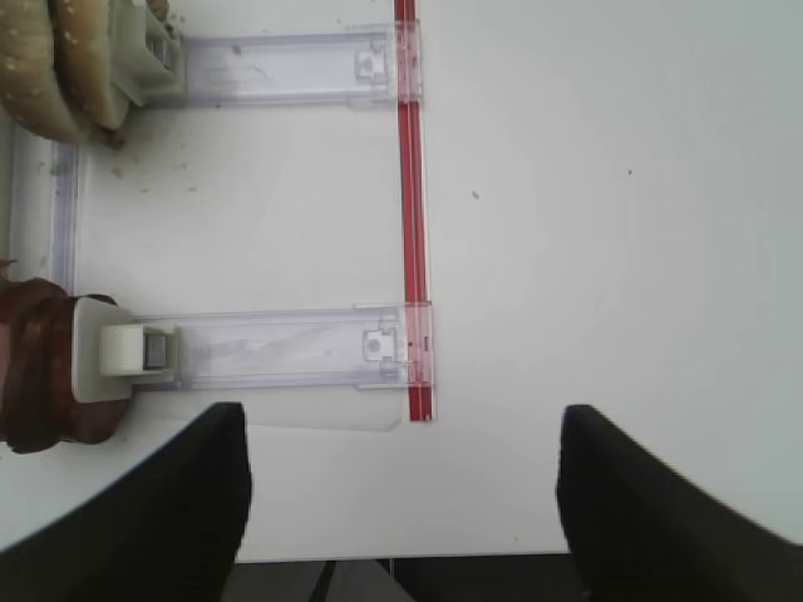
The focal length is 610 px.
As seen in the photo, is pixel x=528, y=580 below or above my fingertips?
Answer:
Below
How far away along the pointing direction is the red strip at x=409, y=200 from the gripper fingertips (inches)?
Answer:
7.4in
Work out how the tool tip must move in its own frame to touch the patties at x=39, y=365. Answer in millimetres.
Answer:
Left by 133mm; down by 37mm; forward by 101mm
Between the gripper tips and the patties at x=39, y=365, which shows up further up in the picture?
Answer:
The patties at x=39, y=365
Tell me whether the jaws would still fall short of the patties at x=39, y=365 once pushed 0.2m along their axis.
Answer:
No
